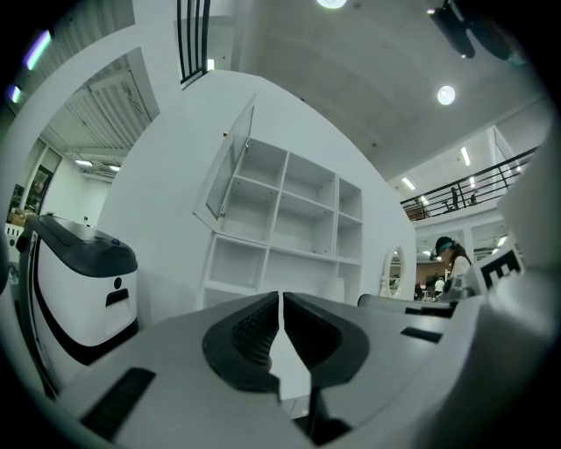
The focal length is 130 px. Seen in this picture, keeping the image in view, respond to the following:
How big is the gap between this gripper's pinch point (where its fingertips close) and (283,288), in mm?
903

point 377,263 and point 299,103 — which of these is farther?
point 299,103

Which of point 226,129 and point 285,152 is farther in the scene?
point 226,129

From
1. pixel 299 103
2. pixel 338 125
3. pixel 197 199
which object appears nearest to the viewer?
pixel 197 199

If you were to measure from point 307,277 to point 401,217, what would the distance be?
6.172 ft

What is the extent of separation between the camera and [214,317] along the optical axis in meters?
0.065

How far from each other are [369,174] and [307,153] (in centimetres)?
98.6

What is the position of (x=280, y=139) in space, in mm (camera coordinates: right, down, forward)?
(-14, -871, 1199)

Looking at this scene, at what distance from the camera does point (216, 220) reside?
1.809ft

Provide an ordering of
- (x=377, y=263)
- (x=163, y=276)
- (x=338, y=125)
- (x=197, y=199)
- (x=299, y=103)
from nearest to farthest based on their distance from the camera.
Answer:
(x=197, y=199)
(x=163, y=276)
(x=377, y=263)
(x=299, y=103)
(x=338, y=125)

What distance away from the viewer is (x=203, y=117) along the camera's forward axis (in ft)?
3.275

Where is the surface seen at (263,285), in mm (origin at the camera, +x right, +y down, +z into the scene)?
(-126, 416, 877)

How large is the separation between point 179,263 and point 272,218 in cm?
69.5

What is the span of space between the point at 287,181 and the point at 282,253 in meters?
0.596

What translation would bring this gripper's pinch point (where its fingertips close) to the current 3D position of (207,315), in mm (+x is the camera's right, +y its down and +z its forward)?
(-54, 2, -43)

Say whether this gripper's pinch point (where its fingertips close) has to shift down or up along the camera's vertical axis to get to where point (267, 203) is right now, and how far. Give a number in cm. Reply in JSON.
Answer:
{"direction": "up", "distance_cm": 21.8}

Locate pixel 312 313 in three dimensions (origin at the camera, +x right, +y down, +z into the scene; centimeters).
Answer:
(2.0, 5.6, 7.4)

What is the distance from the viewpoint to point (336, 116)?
3.794m

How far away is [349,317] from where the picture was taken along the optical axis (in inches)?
2.48

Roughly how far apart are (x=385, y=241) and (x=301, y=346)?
1.790 m

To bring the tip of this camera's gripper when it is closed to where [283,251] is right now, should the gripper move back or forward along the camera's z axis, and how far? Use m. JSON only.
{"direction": "forward", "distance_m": 0.653}

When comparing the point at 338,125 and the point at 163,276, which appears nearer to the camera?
the point at 163,276

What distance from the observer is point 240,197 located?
3.045ft

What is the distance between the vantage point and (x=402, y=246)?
4.886ft

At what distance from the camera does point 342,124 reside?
13.144ft

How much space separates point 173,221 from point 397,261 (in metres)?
2.413

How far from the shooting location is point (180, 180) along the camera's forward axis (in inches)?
33.32
